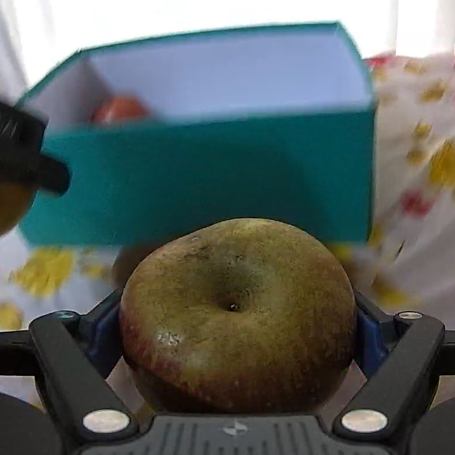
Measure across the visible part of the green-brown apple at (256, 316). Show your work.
Actual span ≈ 5.8 cm
Edge pixels: (119, 316), (356, 316)
Span in the image = 356 - 119 = 237 px
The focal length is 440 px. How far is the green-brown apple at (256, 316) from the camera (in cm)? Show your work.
Depth = focal length * actual span / span in the image = 440 * 5.8 / 237 = 10.8 cm
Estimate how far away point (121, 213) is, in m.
0.310
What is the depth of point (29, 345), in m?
0.083
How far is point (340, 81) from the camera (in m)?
0.423
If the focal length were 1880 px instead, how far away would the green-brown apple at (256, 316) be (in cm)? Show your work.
Depth = focal length * actual span / span in the image = 1880 * 5.8 / 237 = 46.0 cm
